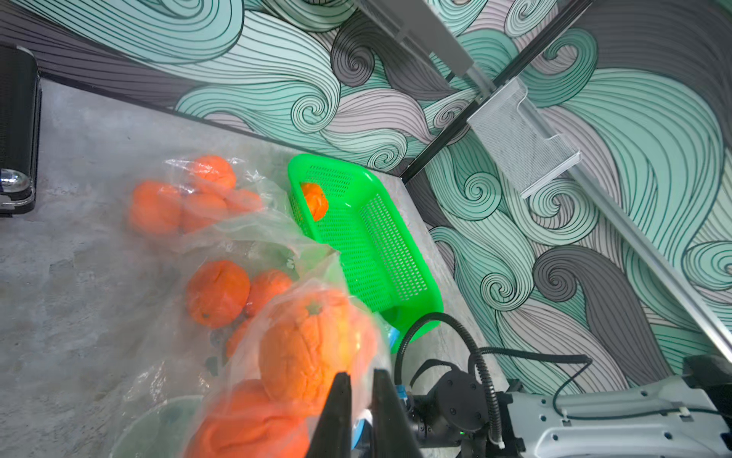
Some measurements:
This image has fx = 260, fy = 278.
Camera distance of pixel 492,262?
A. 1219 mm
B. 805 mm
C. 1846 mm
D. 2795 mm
B. 805 mm
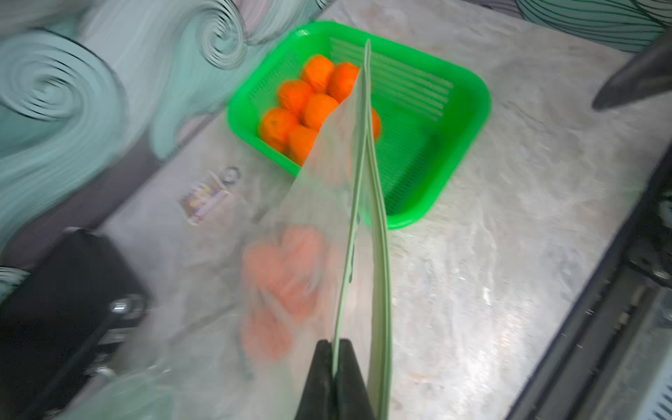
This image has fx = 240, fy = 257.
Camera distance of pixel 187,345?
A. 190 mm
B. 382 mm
B. 382 mm
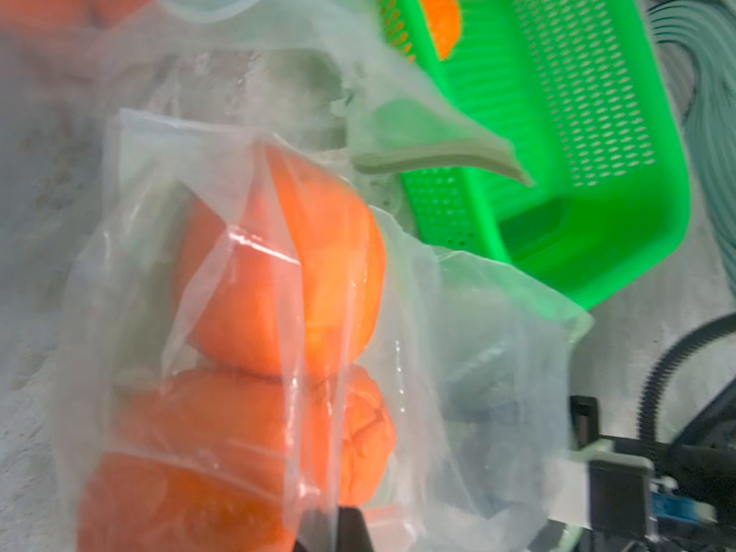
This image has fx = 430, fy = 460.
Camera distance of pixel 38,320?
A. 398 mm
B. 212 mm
B. 212 mm
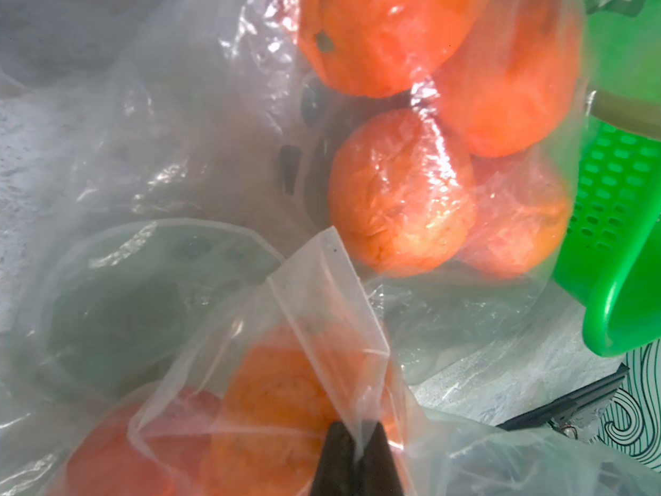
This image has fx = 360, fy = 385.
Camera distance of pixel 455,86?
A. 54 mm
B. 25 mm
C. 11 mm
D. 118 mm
D. 118 mm
